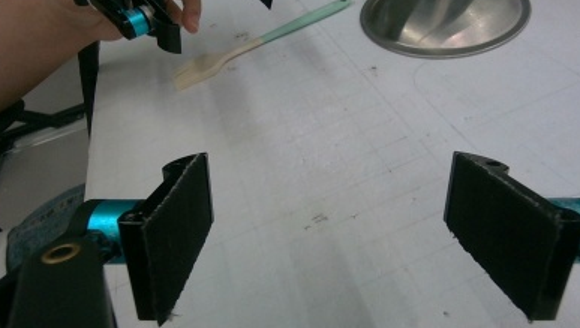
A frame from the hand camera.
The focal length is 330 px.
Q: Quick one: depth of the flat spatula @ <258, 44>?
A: It's 13.2 in away.
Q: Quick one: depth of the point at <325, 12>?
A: It's 13.4 in away.
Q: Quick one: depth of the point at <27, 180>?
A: It's 49.2 in away.
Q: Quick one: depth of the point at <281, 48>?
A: It's 12.8 in away.
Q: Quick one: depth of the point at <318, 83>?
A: It's 11.1 in away.
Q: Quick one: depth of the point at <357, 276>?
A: It's 7.1 in away.
